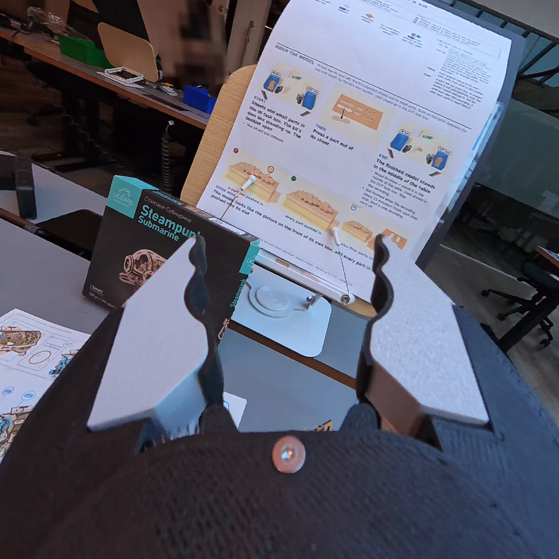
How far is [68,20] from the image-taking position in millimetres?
2465

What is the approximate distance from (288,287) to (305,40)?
15.62 inches

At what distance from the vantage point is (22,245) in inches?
17.51

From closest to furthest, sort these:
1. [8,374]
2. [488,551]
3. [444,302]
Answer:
[488,551] → [444,302] → [8,374]

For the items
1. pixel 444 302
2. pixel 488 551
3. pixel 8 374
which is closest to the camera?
pixel 488 551

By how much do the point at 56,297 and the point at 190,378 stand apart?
425mm

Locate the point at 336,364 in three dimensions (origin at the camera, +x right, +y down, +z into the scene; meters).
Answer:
(0.094, 0.135, 0.464)

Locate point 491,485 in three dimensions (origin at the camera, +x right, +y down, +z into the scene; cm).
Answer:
(3.7, 3.6, 5.1)

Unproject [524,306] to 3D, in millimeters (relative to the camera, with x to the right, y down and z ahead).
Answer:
(2380, 248, 2642)

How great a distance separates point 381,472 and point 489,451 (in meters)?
0.023

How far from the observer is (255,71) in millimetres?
340

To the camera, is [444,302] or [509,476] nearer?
[509,476]

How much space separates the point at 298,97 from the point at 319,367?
0.382 meters

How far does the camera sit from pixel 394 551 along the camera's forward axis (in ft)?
0.139

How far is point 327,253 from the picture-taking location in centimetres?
37.0

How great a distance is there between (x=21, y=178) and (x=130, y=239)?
0.284m

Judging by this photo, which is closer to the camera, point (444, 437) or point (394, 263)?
point (444, 437)

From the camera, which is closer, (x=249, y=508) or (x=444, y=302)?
(x=249, y=508)

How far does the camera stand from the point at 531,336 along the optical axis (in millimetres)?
2508

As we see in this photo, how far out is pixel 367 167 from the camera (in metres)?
0.340

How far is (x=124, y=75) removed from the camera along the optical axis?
70.89 inches

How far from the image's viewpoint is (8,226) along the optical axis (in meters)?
0.465

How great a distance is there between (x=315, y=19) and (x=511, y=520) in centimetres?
46.1
